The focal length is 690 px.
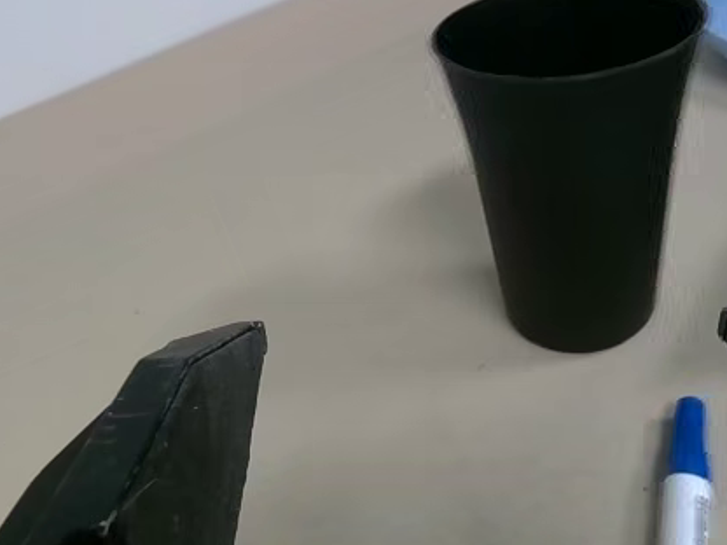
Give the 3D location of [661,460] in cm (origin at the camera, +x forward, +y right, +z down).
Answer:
(19.5, 8.7, 5.5)

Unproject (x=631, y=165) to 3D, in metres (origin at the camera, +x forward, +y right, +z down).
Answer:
(0.186, 0.075, -0.030)

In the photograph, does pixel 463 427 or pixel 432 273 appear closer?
pixel 463 427

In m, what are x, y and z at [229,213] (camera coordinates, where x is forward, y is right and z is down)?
(0.351, -0.066, -0.029)

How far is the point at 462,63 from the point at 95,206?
9.81 inches

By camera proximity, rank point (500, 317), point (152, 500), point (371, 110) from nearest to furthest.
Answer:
point (152, 500) < point (500, 317) < point (371, 110)

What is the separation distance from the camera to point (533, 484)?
0.654 ft

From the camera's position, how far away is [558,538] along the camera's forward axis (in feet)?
0.606

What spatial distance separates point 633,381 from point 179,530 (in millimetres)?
183

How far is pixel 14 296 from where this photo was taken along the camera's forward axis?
333 mm

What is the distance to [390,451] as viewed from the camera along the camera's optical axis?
0.219 meters

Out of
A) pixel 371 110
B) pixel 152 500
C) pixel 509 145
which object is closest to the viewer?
pixel 152 500

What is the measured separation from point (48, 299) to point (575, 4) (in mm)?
258

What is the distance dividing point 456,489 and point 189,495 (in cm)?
14.3

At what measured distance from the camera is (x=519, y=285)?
0.225 meters

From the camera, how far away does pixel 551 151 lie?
0.183 metres

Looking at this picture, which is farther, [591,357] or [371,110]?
[371,110]

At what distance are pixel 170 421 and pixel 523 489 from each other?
151 mm

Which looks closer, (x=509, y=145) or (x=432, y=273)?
(x=509, y=145)

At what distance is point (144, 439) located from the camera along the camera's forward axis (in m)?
0.069

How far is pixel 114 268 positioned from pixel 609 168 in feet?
0.783

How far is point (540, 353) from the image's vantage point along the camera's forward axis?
23.7 centimetres

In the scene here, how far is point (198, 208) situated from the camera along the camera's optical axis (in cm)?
36.2
